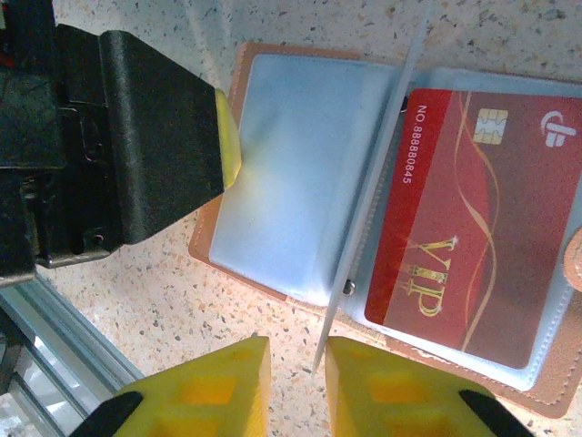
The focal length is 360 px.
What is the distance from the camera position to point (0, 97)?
0.067 meters

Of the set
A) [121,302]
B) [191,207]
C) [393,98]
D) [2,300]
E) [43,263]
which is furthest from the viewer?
[2,300]

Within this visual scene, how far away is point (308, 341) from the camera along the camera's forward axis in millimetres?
154

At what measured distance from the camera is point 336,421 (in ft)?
0.238

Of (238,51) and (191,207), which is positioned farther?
(238,51)

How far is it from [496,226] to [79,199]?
0.125 metres

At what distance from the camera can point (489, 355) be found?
0.117m

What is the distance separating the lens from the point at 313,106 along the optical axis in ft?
0.477

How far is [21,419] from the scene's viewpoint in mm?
251

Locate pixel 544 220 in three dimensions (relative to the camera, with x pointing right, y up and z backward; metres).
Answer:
(0.078, 0.000, -0.110)

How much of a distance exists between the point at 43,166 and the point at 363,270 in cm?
10.6

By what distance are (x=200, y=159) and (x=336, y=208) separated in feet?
0.180

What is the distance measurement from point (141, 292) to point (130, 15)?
155 millimetres

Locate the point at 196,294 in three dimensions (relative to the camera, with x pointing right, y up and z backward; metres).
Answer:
(-0.048, -0.037, -0.180)

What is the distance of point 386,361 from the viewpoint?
2.90 inches

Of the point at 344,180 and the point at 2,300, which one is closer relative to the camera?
the point at 344,180

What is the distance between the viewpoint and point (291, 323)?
157mm
